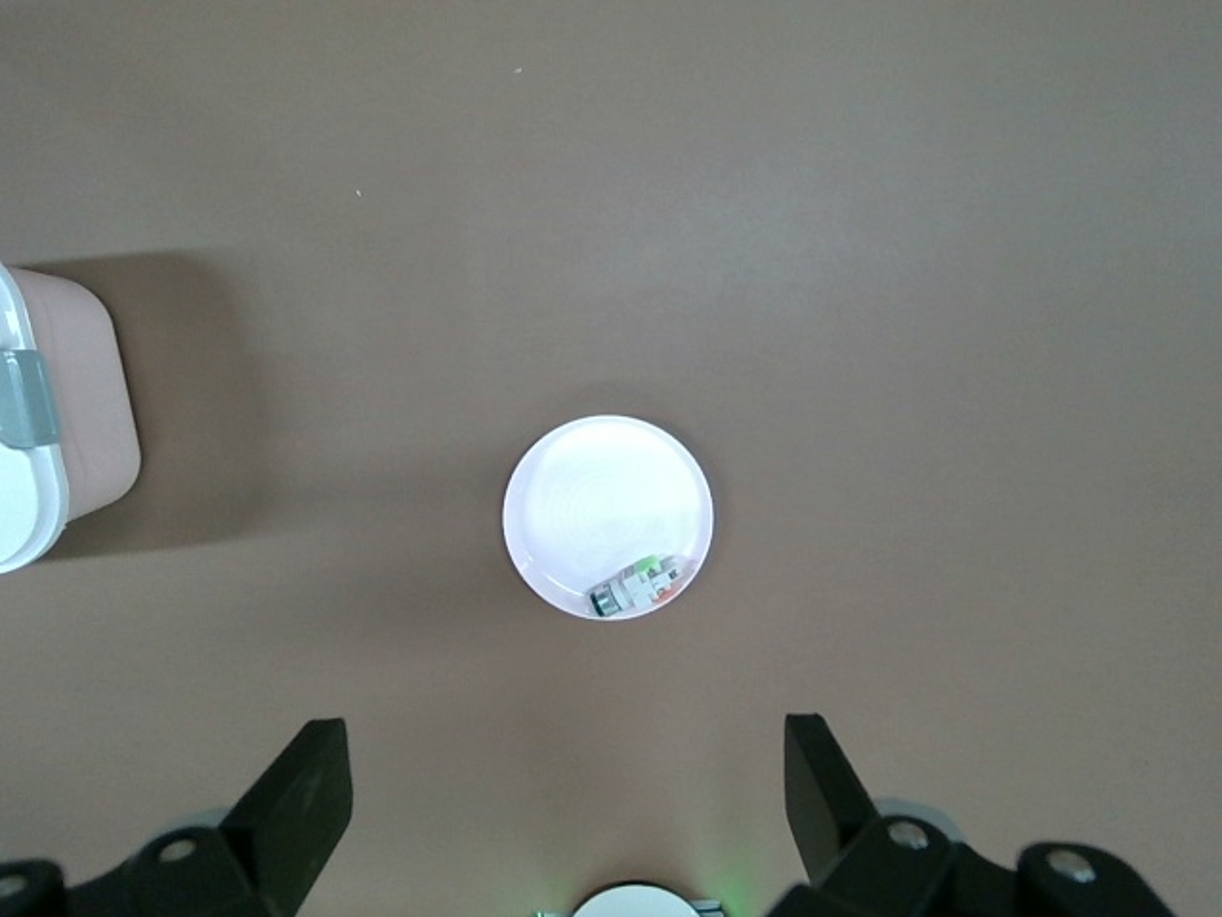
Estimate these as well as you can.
Looking at the picture, what's the actual width of the pink plate at (590, 501), in centimetres? Digits only.
=> 19
Which sits closer to the camera, the pink plate at (590, 501) or the white box at (37, 440), in this frame?
=> white box
